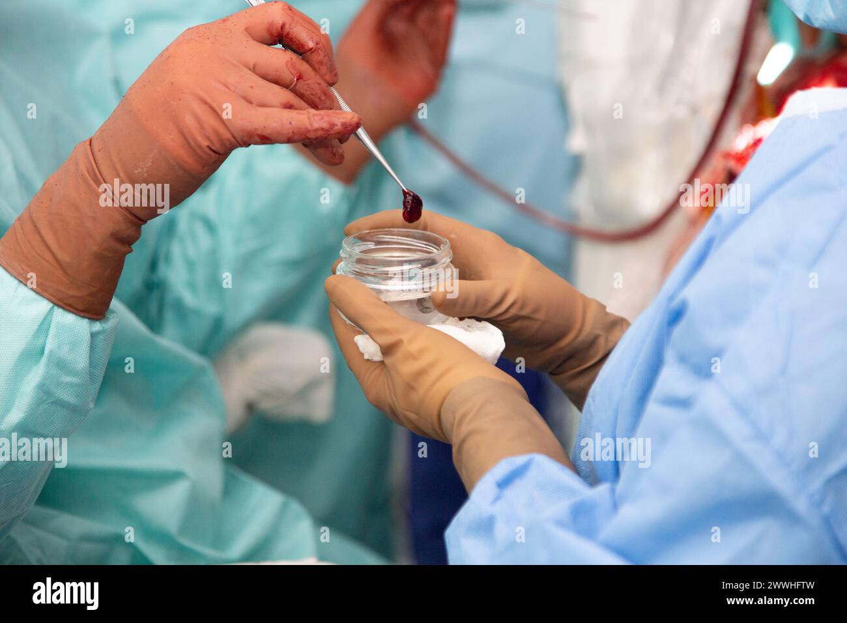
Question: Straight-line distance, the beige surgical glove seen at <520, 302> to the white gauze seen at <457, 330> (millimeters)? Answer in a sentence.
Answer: distance from the beige surgical glove seen at <520, 302> to the white gauze seen at <457, 330> is roughly 55 mm

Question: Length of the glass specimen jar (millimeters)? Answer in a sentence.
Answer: In real life, the glass specimen jar is about 73 mm long.

